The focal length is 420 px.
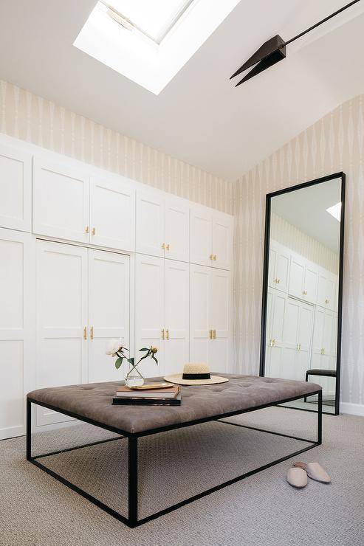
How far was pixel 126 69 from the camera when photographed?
3.38 m

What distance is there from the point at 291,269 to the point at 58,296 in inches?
92.6

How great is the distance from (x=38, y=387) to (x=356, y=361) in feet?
9.13

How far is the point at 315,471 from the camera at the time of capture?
2.14 metres

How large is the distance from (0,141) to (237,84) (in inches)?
80.6

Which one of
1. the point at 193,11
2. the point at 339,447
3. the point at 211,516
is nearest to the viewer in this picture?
the point at 211,516

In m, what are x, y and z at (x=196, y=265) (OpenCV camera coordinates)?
(0.15, -0.07, 4.52)

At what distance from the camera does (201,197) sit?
4.73m

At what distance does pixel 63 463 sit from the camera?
233 cm

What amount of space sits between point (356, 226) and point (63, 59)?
2.92 m

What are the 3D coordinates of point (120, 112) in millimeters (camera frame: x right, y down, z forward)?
(-533, -1396, 3693)

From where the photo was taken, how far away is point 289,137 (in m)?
4.61

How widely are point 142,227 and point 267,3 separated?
6.64ft

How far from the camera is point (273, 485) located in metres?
2.04

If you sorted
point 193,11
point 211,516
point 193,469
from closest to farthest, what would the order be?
point 211,516 < point 193,469 < point 193,11

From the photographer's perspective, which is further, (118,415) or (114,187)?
(114,187)

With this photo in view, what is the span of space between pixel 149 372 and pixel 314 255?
1956 mm

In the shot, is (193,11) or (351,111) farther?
(351,111)

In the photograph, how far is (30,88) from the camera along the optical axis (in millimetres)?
3234

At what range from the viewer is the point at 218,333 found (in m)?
4.73

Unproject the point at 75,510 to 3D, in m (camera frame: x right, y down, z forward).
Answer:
(-0.44, 0.99, 1.76)

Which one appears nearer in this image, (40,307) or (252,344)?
(40,307)

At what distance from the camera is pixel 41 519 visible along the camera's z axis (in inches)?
66.4
